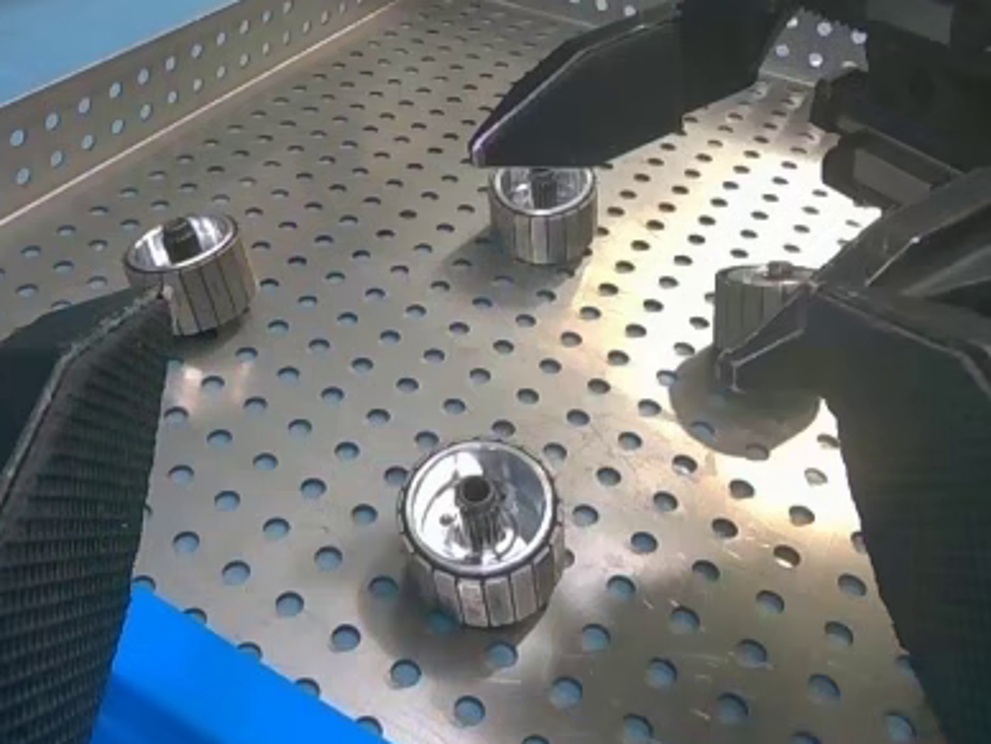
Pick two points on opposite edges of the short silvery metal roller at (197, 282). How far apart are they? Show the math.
Physical span ≈ 3.3 cm
Edges: (167, 222), (218, 325)
Apparent span = √((218 − 167)² + (325 − 222)²) = 115 px
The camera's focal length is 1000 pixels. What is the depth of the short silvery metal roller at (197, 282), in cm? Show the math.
Distance = focal length × physical span / apparent span = 1000 × 3.3 / 115 = 28.7 cm
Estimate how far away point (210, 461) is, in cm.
25.3
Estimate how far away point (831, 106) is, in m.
0.210
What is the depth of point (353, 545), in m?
0.233
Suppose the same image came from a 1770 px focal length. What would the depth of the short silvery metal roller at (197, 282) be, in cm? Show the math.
Distance = focal length × physical span / apparent span = 1770 × 3.3 / 115 = 50.8 cm
